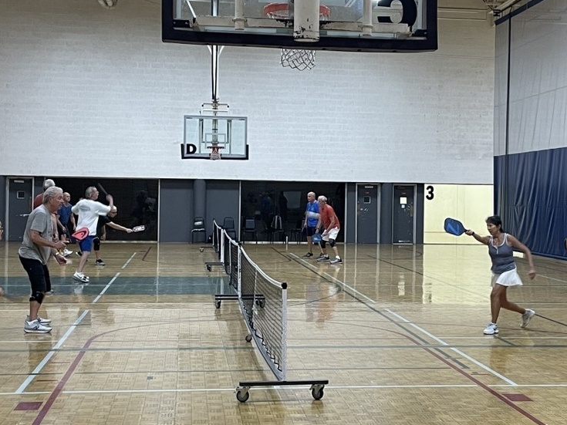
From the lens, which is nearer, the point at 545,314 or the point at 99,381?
the point at 99,381

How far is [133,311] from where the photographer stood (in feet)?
42.9

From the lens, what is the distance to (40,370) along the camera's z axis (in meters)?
8.73

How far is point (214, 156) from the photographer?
29.0 meters

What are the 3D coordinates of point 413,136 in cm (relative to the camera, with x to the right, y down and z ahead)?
(508, -295, 3192)

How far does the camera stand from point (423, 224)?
32.8 m

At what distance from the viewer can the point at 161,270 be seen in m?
20.4

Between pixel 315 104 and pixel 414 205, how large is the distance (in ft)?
18.5

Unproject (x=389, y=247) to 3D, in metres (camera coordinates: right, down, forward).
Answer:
(3.97, 1.31, 30.85)

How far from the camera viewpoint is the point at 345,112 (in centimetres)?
3148

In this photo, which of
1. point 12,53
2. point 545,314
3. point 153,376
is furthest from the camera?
point 12,53

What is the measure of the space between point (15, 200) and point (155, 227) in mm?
5086

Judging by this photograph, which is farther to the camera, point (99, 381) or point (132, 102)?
point (132, 102)

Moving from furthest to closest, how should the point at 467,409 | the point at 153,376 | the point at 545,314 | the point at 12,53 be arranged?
the point at 12,53 > the point at 545,314 > the point at 153,376 > the point at 467,409

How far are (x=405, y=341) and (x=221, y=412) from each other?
4040mm

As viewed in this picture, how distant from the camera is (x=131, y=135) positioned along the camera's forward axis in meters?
30.8

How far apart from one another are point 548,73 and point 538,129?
199cm

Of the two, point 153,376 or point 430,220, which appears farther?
point 430,220

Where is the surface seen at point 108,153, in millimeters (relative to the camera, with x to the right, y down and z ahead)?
(-6362, -2140, 30789)

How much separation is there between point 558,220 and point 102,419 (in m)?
21.2

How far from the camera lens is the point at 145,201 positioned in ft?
104

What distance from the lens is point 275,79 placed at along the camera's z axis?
31258 mm

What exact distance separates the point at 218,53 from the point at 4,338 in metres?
20.3
